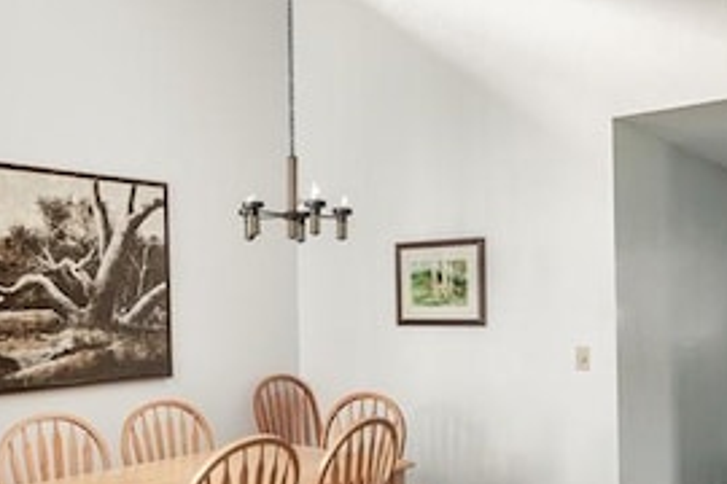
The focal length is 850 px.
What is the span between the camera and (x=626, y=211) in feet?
13.6

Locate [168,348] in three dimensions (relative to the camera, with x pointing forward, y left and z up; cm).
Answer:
(437, 103, -56)

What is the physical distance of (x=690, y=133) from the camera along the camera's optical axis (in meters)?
4.42

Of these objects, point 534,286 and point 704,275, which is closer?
point 534,286

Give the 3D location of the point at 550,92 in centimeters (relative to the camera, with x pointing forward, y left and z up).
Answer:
(427, -91, 72)

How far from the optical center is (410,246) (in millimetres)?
4706

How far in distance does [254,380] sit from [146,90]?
1.72 metres

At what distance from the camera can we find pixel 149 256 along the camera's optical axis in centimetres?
430

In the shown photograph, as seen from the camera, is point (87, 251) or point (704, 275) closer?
point (87, 251)

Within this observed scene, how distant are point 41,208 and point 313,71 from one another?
1962mm

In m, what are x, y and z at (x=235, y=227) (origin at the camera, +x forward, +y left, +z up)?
(4.84, 0.74, 0.07)

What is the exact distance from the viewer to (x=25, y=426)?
3380 millimetres

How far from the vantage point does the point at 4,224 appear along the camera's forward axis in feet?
12.0

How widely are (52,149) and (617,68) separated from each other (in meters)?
2.65

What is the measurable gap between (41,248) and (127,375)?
0.77 meters

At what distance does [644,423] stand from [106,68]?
321 cm

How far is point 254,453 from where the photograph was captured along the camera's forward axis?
2.89 meters

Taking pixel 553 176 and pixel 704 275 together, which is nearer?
pixel 553 176

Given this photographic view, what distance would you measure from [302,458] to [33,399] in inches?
49.7

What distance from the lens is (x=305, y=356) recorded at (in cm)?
512

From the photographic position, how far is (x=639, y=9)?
4.01m
